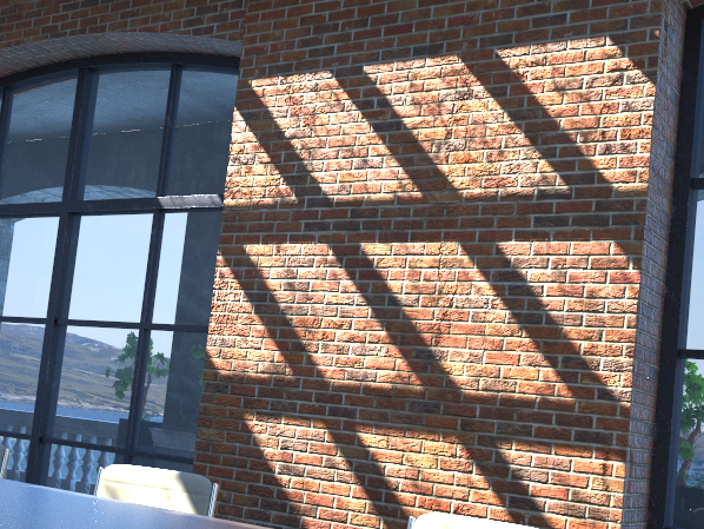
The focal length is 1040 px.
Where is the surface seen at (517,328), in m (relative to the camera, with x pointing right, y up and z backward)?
(0.78, -0.30, -4.98)

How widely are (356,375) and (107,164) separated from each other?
2895mm

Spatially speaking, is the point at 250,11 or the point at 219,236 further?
the point at 219,236

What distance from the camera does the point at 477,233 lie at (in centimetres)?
518

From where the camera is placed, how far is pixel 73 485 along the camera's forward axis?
22.7 ft

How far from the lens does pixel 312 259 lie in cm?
566

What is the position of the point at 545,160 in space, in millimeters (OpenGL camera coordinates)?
(915, 488, -5067)

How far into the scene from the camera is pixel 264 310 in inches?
227

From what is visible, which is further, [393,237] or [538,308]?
[393,237]

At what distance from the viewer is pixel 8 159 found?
7.89 metres

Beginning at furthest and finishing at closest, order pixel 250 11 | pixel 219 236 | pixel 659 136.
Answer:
pixel 219 236
pixel 250 11
pixel 659 136

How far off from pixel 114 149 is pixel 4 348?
67.0 inches

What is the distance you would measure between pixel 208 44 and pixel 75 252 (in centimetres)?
182

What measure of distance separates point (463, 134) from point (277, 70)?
1296 millimetres

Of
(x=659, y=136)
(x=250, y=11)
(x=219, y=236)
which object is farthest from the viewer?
(x=219, y=236)

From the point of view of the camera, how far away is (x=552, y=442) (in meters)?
4.78

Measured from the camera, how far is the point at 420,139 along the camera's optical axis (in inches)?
214

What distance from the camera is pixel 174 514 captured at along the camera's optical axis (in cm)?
353

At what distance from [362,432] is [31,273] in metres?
3.37

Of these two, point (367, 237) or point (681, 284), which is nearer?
point (681, 284)

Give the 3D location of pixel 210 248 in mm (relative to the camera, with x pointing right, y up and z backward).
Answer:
(-913, 106, -6683)

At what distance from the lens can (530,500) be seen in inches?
188

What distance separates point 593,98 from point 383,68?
119cm
